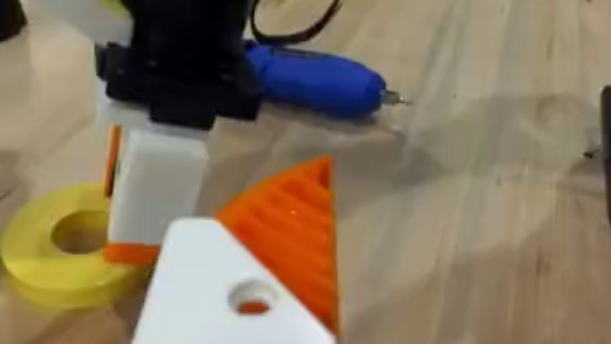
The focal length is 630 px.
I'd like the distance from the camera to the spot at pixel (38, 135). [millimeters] I'd say 466 mm.
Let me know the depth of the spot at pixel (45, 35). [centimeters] Roughly 58.4 cm.
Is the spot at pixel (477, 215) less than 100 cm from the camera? yes
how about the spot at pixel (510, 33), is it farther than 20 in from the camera yes
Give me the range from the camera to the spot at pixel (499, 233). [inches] About 16.3 in.
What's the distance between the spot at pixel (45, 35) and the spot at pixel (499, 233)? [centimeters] Around 43.9 cm, point to point.
